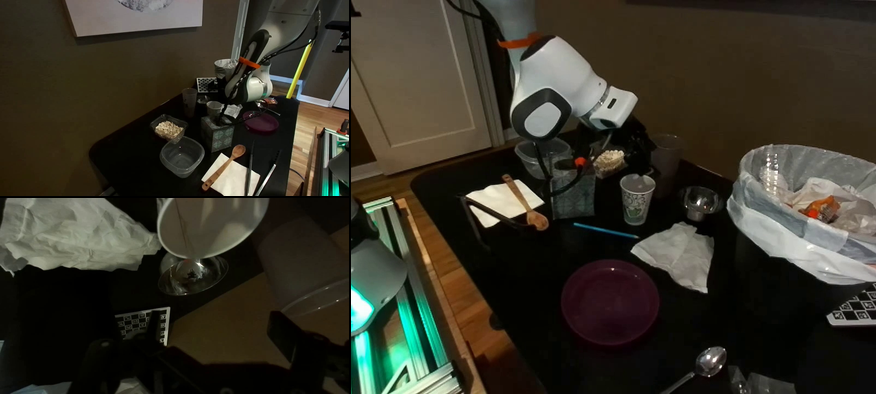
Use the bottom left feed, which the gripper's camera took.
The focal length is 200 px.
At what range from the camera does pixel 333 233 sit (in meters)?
0.444

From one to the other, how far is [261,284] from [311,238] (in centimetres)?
33.4

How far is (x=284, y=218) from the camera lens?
0.244 m

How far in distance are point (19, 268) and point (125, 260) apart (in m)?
0.152

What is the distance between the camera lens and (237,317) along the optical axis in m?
0.567

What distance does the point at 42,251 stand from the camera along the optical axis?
10.90 inches

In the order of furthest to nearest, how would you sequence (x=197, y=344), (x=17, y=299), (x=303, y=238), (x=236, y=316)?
(x=197, y=344) > (x=236, y=316) > (x=17, y=299) > (x=303, y=238)

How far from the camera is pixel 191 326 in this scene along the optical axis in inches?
26.04

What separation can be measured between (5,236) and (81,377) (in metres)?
0.225

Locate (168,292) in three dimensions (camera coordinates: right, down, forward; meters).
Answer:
(-0.014, -0.008, 0.365)

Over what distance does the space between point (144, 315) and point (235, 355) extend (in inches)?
10.80

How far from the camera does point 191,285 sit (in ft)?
1.234

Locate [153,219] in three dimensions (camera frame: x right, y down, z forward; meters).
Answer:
(-0.031, -0.110, 0.284)

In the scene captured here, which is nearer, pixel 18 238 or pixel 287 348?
pixel 287 348

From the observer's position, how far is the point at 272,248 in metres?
0.245

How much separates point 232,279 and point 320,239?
31.5 cm

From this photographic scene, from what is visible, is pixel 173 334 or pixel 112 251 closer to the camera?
pixel 112 251

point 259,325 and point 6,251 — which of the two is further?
point 259,325

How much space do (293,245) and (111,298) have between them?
1.220 feet

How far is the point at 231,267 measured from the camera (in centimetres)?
46.7

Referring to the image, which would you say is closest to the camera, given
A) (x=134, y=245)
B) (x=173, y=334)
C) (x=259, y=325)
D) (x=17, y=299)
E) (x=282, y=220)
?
(x=282, y=220)

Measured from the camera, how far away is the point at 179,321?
27.57 inches

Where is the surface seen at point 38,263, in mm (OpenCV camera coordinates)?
(-202, -49, 296)
